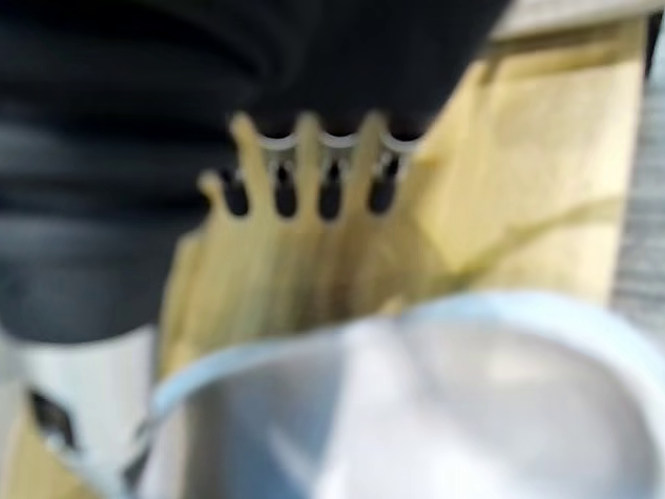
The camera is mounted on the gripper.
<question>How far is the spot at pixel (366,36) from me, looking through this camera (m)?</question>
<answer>It's 0.068 m away.</answer>
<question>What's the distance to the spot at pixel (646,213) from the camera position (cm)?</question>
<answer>The camera is 34.4 cm from the spot at pixel (646,213).</answer>
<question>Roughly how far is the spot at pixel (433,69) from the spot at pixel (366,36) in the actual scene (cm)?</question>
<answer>About 2.0 cm.</answer>
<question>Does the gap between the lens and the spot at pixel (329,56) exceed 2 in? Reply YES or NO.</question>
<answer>YES.</answer>
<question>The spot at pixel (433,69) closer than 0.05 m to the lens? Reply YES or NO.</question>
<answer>NO.</answer>
